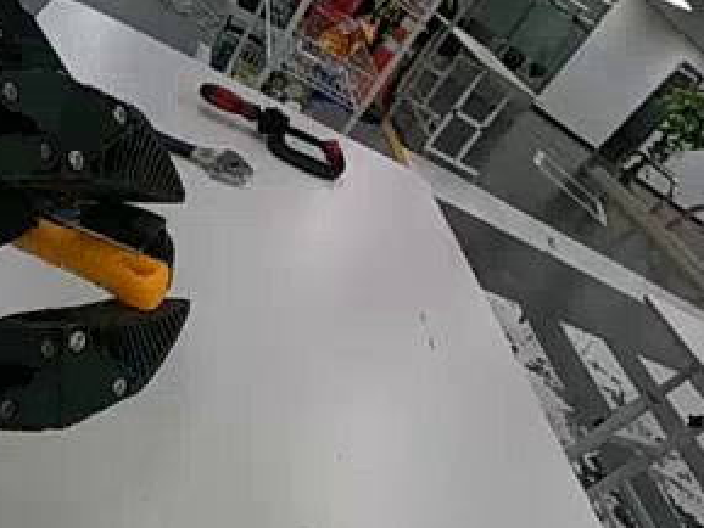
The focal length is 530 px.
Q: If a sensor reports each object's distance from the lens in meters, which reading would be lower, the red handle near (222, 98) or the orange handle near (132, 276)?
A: The orange handle.
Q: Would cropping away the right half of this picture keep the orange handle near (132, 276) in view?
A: Yes.
